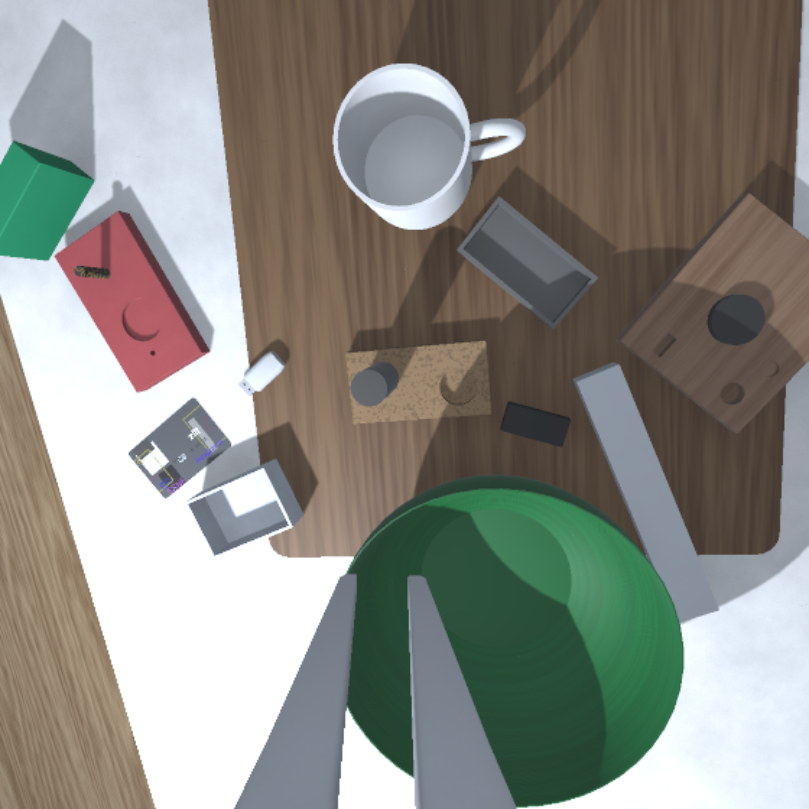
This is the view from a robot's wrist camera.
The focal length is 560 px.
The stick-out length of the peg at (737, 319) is 0.7 cm.
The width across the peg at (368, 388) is 2.6 cm.
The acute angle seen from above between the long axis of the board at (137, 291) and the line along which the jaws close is 59°.
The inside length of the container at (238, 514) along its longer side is 7.4 cm.
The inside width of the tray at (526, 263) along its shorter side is 4.2 cm.
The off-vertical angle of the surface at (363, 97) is 0°.
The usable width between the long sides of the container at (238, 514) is 5.0 cm.
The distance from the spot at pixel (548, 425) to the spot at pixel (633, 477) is 7.5 cm.
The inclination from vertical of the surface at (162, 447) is 90°.
